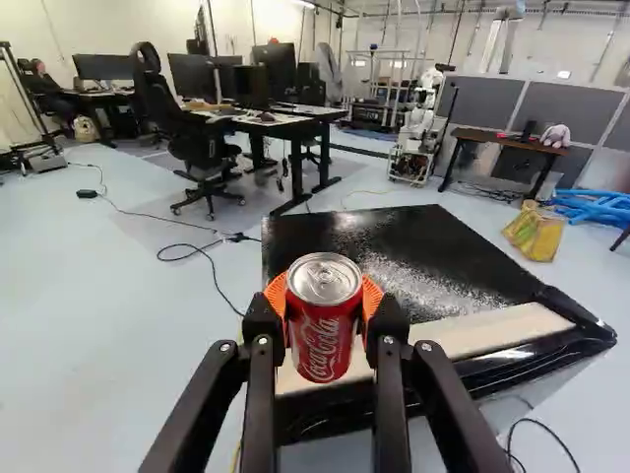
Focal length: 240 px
Tell me the distance between the camera and the spot at pixel [360, 12]. (in m) Return JSON.
=> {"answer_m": 5.71}
What's the range from the camera to the black office chair at [161, 102], in m? Return JSON.
=> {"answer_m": 1.58}
Can you tell how far the yellow bag at [542, 237] is from the camera, in m? Return JSON.
=> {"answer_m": 1.74}
The brown table at [492, 139] is how far from the camera, in m? Return JSON.
=> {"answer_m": 2.37}
The plush toy at [557, 135] is how far from the camera, in m? Return JSON.
=> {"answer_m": 2.16}
The spot at pixel [274, 14] or the spot at pixel [105, 13], which one's closer? Return JSON.
=> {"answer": "spot at pixel [105, 13]"}
